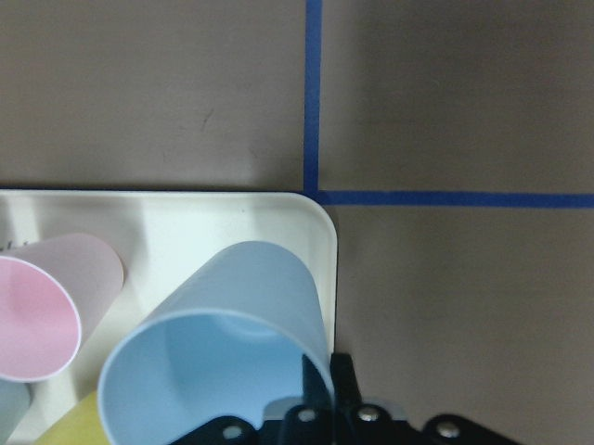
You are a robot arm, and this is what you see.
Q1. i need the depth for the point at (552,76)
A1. Roughly 10.8 inches from the viewpoint.

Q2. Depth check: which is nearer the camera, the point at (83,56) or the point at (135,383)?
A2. The closer one is the point at (135,383).

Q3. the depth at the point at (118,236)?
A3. 12.0 inches, roughly.

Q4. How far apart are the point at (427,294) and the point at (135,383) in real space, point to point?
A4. Around 8.7 inches.

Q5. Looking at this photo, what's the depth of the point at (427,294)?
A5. Around 12.4 inches.

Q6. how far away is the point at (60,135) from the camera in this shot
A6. Its depth is about 11.4 inches.

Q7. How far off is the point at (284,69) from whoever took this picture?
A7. 10.8 inches.

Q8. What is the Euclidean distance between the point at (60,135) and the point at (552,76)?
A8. My estimate is 12.7 inches.

